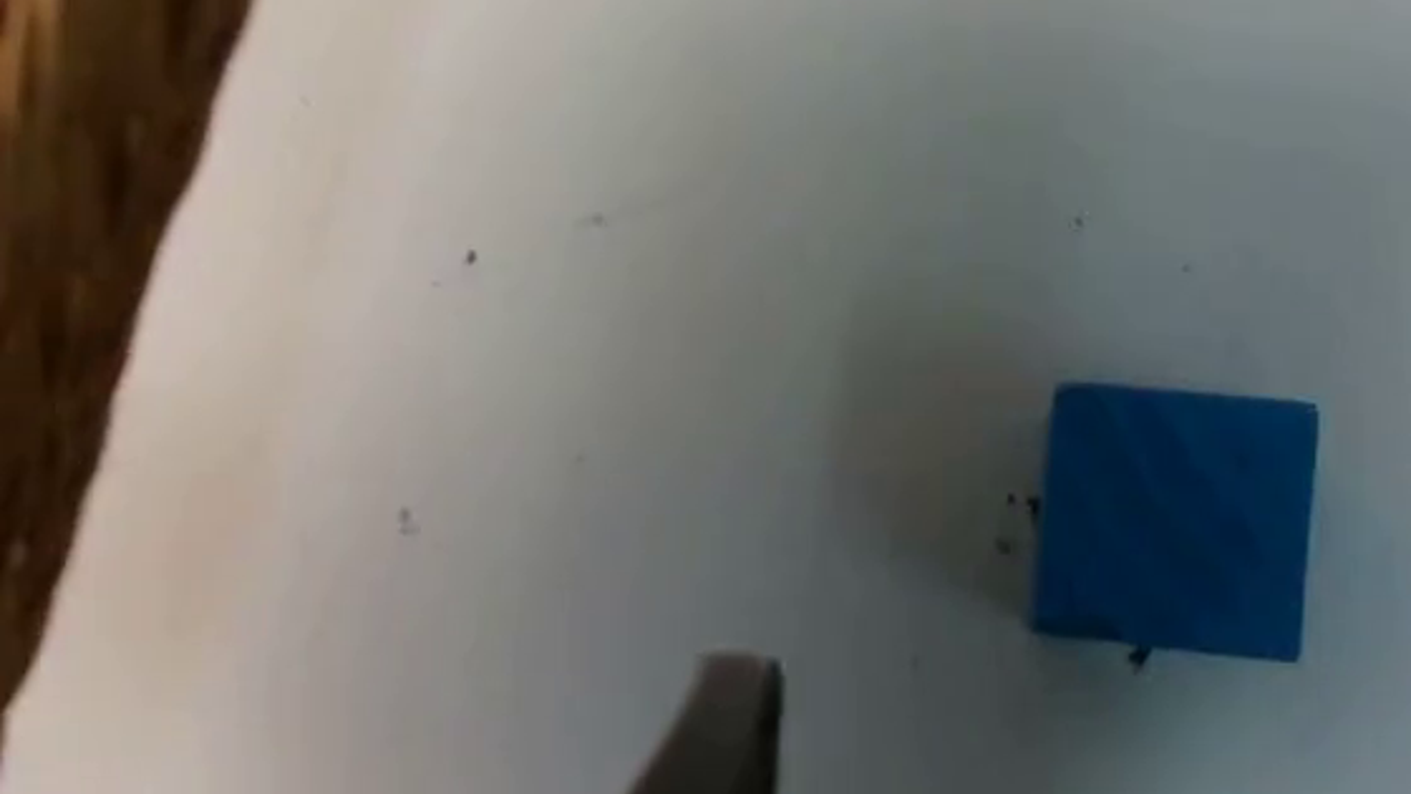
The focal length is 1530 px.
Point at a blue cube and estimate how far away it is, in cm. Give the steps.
Pixel: (1172, 545)
Opposite edges: (1040, 509), (1309, 532)
Size in pixels = sqrt((1309 - 1040)^2 + (532 - 509)^2) = 270 px
True size: about 4.7 cm
Distance from the camera = focal length * true size / size in pixels = 1530 * 4.7 / 270 = 26.6 cm
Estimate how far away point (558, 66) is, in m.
0.366
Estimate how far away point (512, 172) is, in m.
0.363
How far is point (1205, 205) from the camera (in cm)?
33.8
